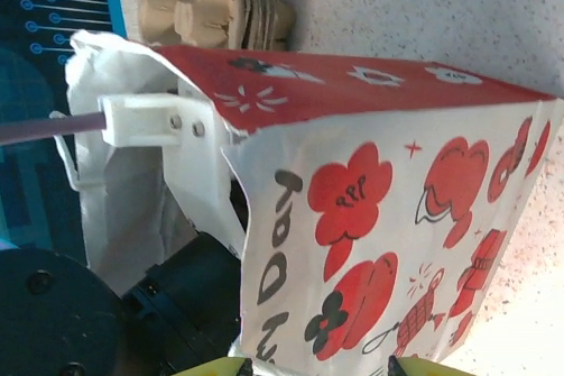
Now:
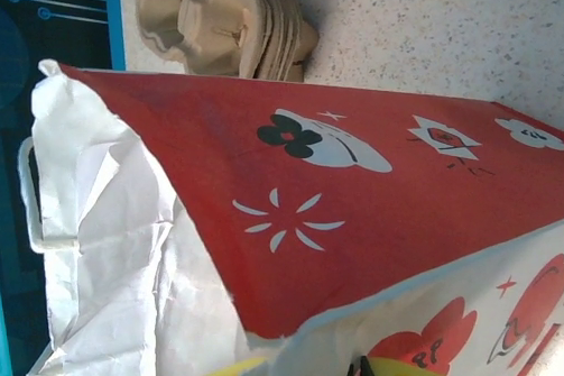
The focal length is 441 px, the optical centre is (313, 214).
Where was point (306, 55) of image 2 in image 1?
[287, 33]
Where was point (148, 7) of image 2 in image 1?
[149, 23]
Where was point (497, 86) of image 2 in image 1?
[446, 9]
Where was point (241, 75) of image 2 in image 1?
[231, 50]
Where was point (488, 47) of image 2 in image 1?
out of view
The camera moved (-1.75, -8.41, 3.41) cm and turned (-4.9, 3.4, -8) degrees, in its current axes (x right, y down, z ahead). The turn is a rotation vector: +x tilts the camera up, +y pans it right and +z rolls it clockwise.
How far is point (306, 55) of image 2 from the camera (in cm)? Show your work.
Match in image 1: (287, 33)
Lens distortion: small
With the camera's turn undone = (287, 33) rotated by (4.9, -3.4, 8) degrees = (288, -17)
Shift in y = -17 - 55 = -72 px
Pixels from centre = -17 - 214 = -231 px
Depth = (focal length × move down - pixels from centre × move ahead) / shift = (441 × (-8.41) - (-231) × 3.41) / (-72) = (-3708.81 - (-787.71)) / (-72) = -2921.1 / (-72) = 40.6 cm
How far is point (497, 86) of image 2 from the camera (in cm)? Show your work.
Match in image 1: (446, 9)
Lens distortion: small
With the camera's turn undone = (446, 9) rotated by (4.9, -3.4, 8) degrees = (453, -15)
Shift in y = -15 - 86 = -101 px
Pixels from centre = -15 - 214 = -229 px
Depth = (focal length × move down - pixels from centre × move ahead) / shift = (441 × (-8.41) - (-229) × 3.41) / (-101) = (-3708.81 - (-780.89)) / (-101) = -2927.92 / (-101) = 29.0 cm
